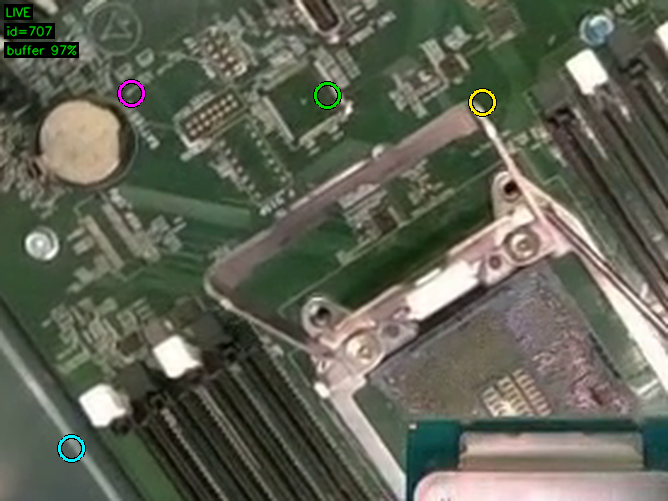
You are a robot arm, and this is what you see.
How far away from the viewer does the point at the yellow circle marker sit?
Roughly 0.231 m.
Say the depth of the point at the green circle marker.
Estimated at 0.236 m.
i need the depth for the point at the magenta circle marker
Maybe 0.242 m.
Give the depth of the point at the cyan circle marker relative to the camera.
It's roughly 0.246 m from the lens.
